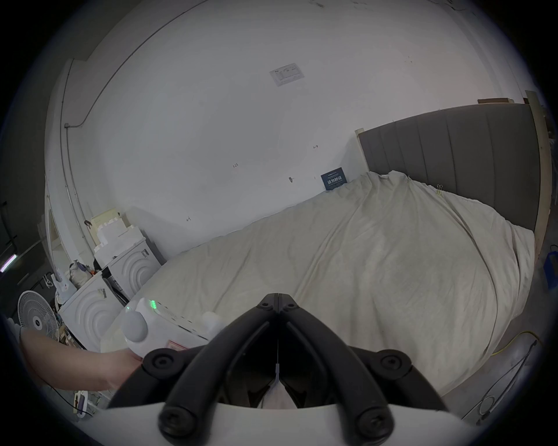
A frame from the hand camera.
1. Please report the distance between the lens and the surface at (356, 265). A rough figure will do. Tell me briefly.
The surface at (356, 265) lies at roughly 38 cm from the camera.
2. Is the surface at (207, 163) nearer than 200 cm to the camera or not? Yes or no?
Yes.
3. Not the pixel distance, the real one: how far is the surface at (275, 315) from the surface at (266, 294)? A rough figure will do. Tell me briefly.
Taking depth into account, the surface at (275, 315) and the surface at (266, 294) are 40 cm apart.
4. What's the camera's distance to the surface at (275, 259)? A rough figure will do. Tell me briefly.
The surface at (275, 259) is at a depth of 60 cm.
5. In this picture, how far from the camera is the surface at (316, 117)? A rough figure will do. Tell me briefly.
The surface at (316, 117) lies at roughly 104 cm from the camera.
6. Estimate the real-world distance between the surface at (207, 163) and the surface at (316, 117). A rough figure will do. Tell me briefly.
The distance of the surface at (207, 163) from the surface at (316, 117) is about 91 cm.
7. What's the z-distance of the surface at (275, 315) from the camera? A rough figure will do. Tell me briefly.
Looking through the camera, the surface at (275, 315) is about 8 cm away.
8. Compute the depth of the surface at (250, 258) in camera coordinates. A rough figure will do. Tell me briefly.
The estimated depth of the surface at (250, 258) from the camera is 69 cm.
